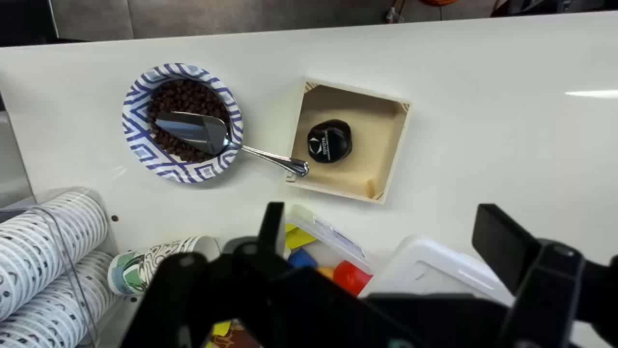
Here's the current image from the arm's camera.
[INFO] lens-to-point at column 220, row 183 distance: 50.8cm.
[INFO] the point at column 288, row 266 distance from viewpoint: 10.7cm.
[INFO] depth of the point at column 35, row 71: 47.0cm.
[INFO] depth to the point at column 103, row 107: 48.0cm.
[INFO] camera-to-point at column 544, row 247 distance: 11.9cm.
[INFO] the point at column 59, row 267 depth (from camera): 44.5cm.
